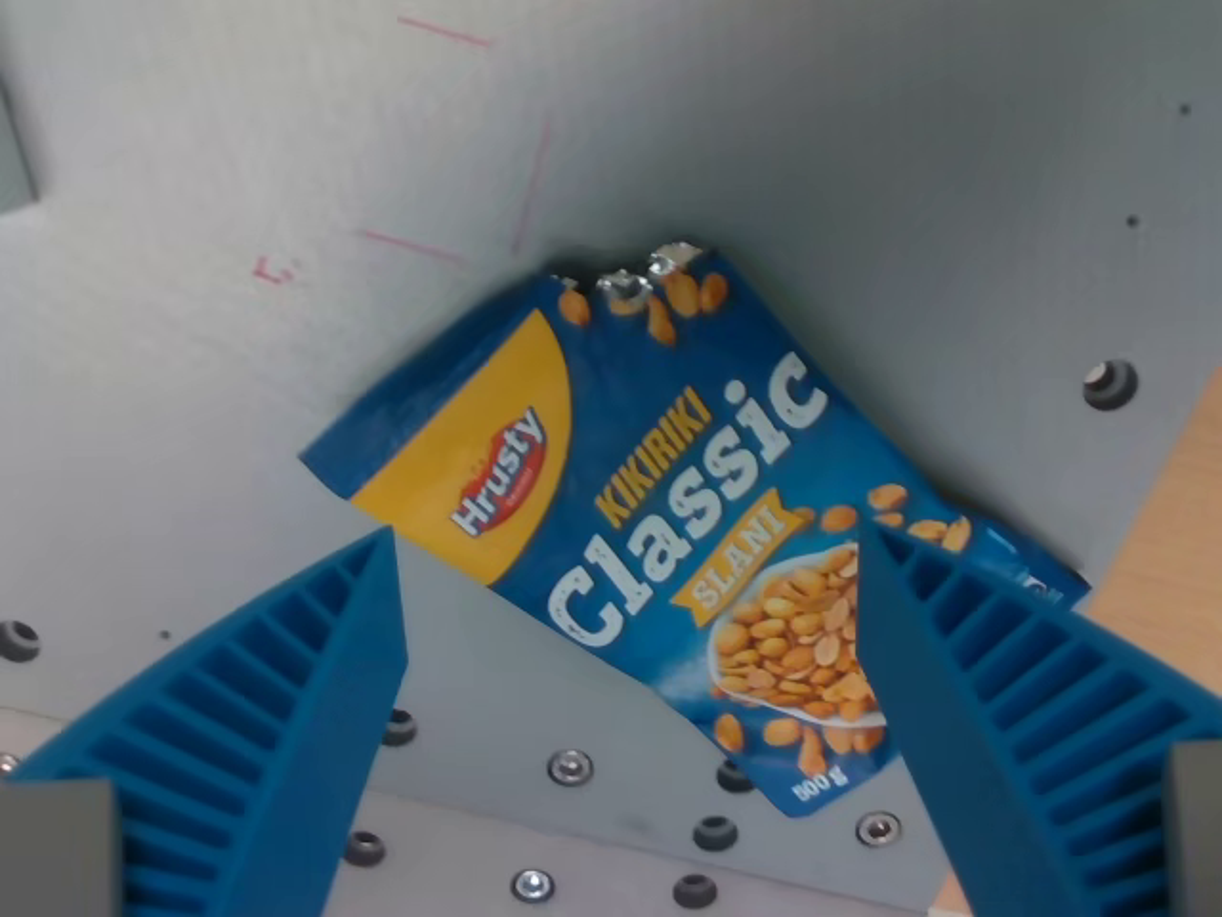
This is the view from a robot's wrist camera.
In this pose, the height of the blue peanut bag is 0.04 m.
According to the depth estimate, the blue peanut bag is 0.36 m from the camera.
